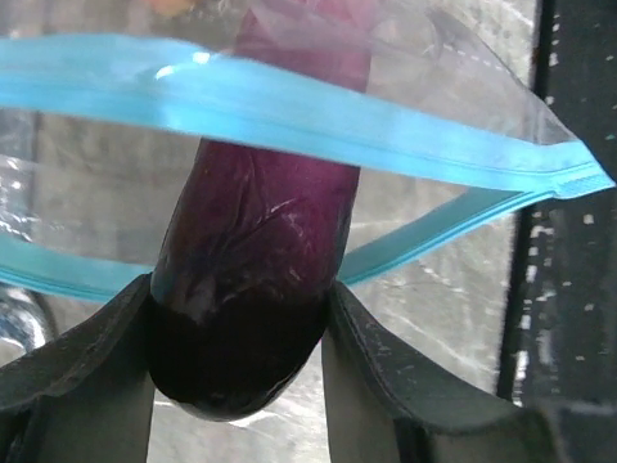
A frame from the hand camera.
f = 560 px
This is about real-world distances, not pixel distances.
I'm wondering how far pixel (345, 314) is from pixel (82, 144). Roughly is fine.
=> Approx. 15 cm
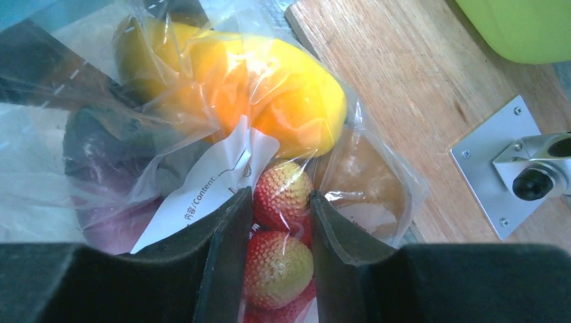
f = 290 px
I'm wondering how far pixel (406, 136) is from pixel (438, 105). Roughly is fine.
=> Approx. 4 cm
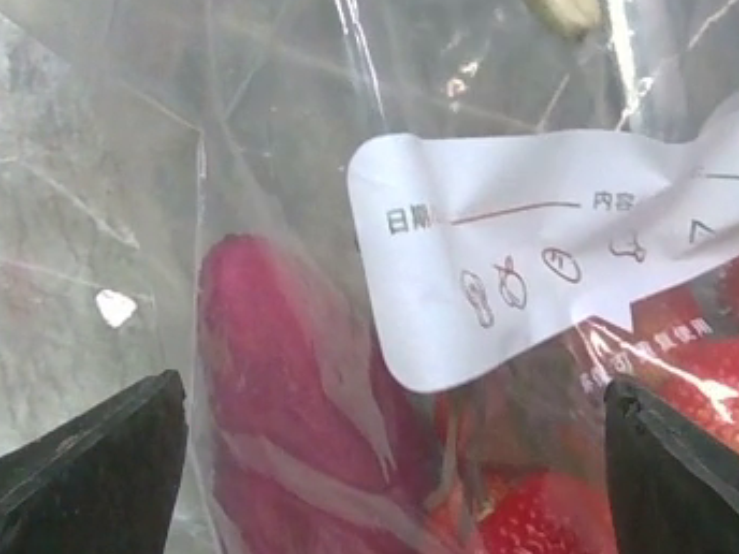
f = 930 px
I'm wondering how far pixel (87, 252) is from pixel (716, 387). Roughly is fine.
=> Approx. 16 cm
